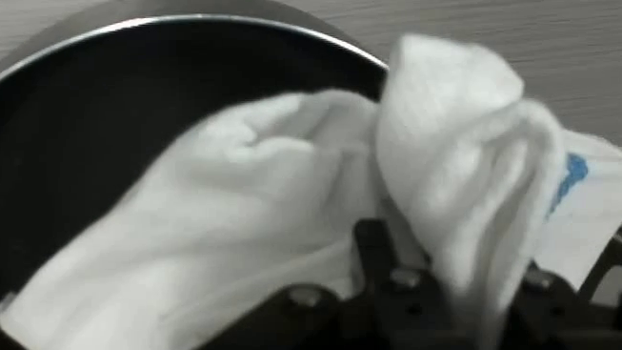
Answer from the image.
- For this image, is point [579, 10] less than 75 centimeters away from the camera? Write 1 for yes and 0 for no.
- 1
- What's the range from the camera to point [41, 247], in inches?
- ~14 inches
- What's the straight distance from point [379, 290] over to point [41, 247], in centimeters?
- ~28 centimeters
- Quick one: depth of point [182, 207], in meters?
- ~0.18 meters
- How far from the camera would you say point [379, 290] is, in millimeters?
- ~129 millimeters
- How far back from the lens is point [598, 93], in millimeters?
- ~385 millimeters
